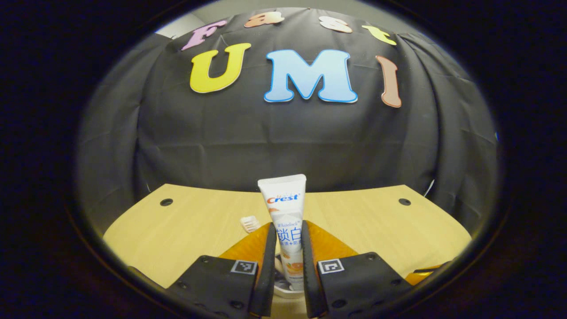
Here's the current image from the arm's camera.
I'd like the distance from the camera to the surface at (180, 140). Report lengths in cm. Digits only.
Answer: 54.8
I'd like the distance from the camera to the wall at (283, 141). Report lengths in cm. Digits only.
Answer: 56.2
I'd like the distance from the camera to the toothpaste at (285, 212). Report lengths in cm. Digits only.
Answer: 11.6
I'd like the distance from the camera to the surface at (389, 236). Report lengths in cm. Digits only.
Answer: 23.4
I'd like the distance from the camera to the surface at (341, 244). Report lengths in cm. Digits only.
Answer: 8.6
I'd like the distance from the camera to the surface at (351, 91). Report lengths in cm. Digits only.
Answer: 49.5
